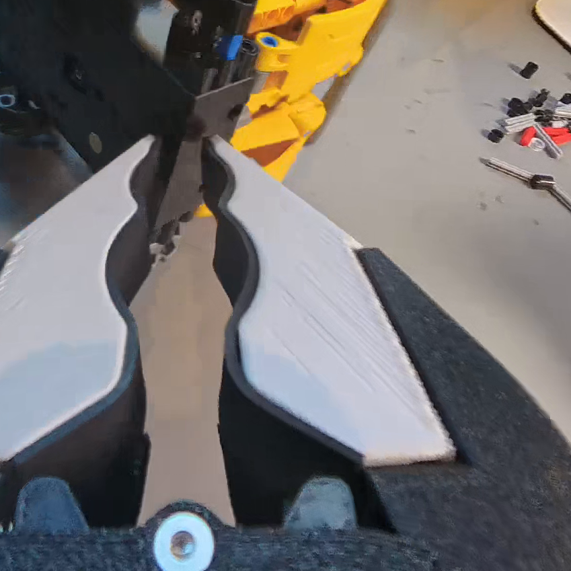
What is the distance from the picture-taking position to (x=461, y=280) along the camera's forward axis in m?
0.262

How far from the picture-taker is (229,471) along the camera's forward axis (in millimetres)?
189

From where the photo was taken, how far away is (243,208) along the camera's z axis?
10.5 cm

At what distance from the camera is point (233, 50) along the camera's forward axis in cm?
12.5

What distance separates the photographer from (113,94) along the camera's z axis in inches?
5.71

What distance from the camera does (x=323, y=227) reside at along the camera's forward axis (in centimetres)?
10.3

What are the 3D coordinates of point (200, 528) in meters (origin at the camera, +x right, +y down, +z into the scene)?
(-0.010, 0.024, 0.059)

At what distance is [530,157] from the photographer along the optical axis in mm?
321

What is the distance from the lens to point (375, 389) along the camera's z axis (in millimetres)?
78

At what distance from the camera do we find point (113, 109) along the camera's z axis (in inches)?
5.85
